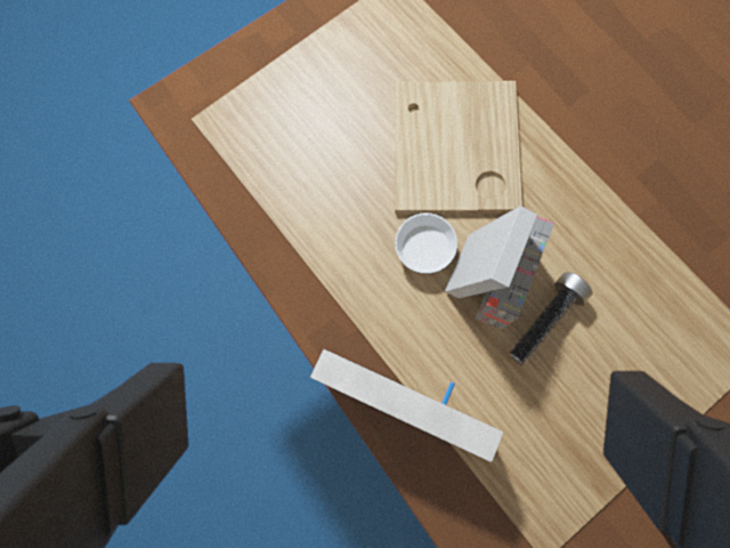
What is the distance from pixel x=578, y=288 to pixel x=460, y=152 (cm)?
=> About 21 centimetres.
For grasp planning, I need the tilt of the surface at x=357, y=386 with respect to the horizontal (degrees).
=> About 0 deg.
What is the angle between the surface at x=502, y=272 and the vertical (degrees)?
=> About 75 deg.
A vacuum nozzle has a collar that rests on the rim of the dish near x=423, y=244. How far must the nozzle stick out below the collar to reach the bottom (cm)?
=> About 2 centimetres.
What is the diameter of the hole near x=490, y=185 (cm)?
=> About 4 centimetres.
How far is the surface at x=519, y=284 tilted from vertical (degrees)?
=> About 90 deg.
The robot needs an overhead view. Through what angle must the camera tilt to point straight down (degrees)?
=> About 14 deg.
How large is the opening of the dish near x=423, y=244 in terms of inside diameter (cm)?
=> About 7 centimetres.
